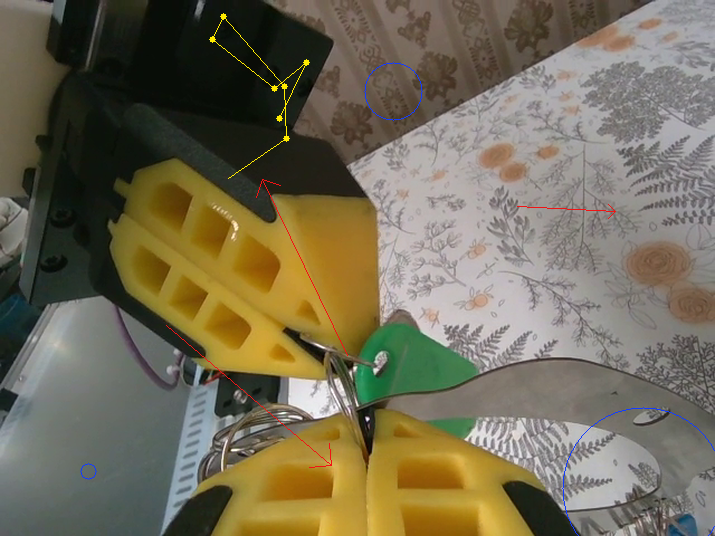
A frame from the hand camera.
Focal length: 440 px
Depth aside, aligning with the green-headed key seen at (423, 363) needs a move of 1.4 cm right and 0.7 cm up.
